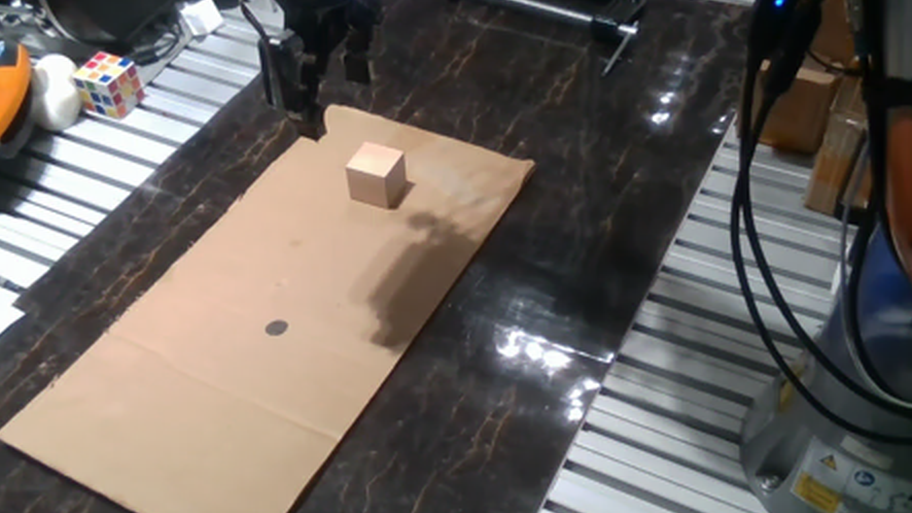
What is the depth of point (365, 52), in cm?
83.1
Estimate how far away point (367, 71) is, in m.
0.846
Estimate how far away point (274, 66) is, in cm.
73.8
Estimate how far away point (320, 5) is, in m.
0.719
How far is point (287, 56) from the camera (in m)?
0.722
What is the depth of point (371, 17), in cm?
82.4
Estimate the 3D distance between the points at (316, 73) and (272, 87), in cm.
3.6
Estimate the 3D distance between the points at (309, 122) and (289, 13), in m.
0.095
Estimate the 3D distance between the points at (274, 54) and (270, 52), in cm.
0.4
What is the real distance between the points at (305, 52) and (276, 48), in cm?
4.7
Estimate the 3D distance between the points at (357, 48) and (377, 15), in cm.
3.3
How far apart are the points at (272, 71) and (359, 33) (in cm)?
10.3
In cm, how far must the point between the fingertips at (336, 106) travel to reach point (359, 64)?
4.5
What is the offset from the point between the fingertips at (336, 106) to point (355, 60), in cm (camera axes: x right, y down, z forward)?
1.5, -4.3, 1.1
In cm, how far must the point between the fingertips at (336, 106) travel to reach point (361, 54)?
5.1
